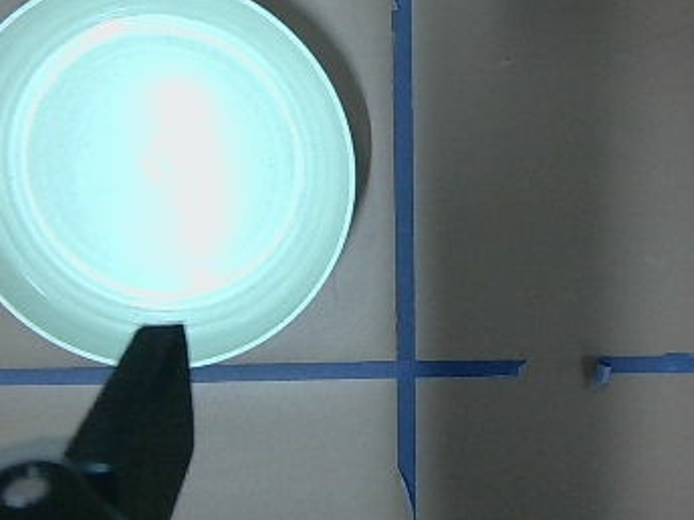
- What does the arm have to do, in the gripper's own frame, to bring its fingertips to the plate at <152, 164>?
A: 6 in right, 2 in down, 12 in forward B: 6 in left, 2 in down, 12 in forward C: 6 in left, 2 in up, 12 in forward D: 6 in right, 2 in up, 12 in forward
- B: 6 in left, 2 in down, 12 in forward
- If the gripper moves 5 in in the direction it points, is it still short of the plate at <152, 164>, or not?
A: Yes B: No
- A: Yes
